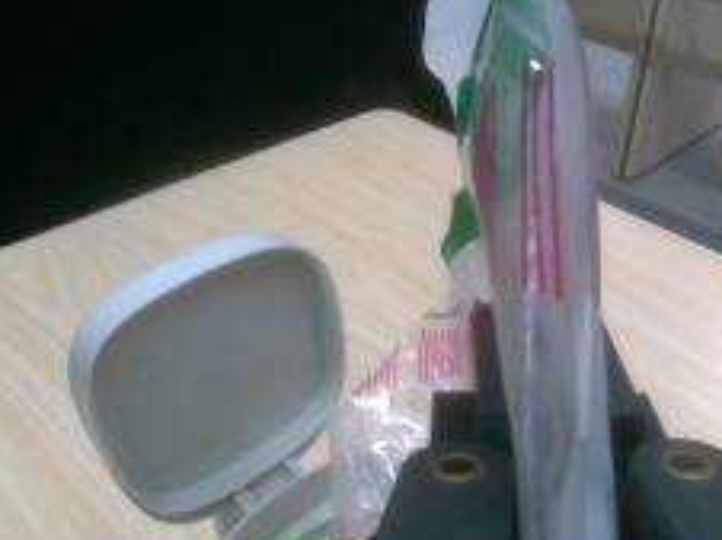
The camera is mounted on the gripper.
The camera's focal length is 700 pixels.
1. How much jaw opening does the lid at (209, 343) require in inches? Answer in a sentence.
Side to side, the width of the lid at (209, 343) is about 2.9 inches.
